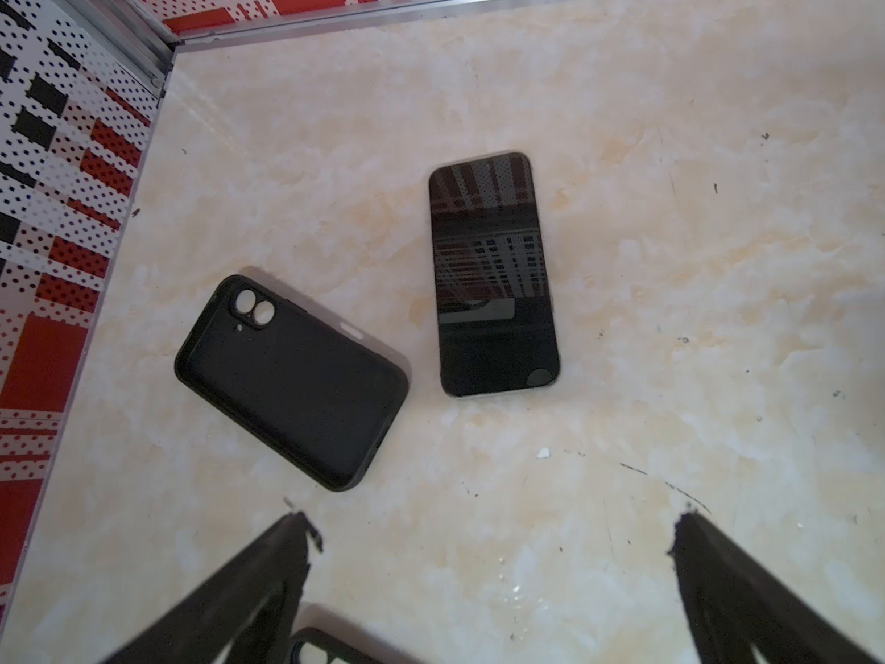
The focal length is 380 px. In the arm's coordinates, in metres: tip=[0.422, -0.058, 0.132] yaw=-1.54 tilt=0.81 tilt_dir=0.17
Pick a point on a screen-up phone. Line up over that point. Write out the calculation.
Screen-up phone: at (494, 276)
Where the gripper would land: (519, 498)
Error right in the image ≈ -0.010 m
Error up in the image ≈ 0.118 m
Image right, in the arm's axes = (cos(yaw), sin(yaw)) = (cos(-1.54), sin(-1.54)) = (0.031, -1.000)
Image up, in the arm's axes = (-sin(yaw), cos(yaw)) = (1.000, 0.031)
Move = error right × image right + error up × image up = -0.010 × (0.031, -1.000) + 0.118 × (1.000, 0.031) = (0.118, 0.014) m
Goal = tip + move = (0.422, -0.058) + (0.118, 0.014) = (0.540, -0.044) m
Distance to move = √(0.118² + 0.014²) = 0.119 m
Lined up before the move (within 0.02 m)? 0.119 ≥ 0.02, so no
